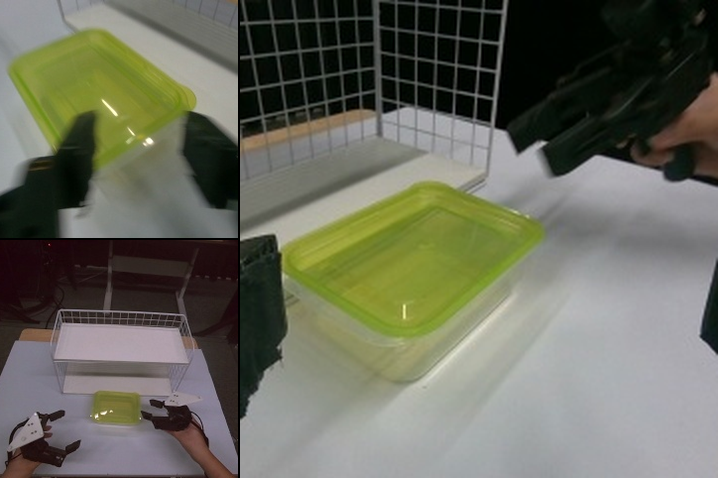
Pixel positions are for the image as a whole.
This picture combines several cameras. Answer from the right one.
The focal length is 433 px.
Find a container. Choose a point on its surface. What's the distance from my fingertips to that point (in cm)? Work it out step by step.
Where the fingertips would meet: at (492, 264), depth ≈ 11.2 cm
Container: at (416, 262), depth ≈ 28.7 cm
Forward = object depth - fingertip depth = 28.7 - 11.2 = 17.5 cm
Right of the fingertips ≈ -3.4 cm
Down from the fingertips ≈ 0.9 cm
Distance = sqrt(forward^2 + right^2 + down^2) = sqrt(17.5^2 + (-3.4)^2 + 0.9^2) = 17.8 cm
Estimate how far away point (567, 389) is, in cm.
23.7
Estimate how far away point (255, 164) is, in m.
0.432
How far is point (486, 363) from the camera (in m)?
0.249
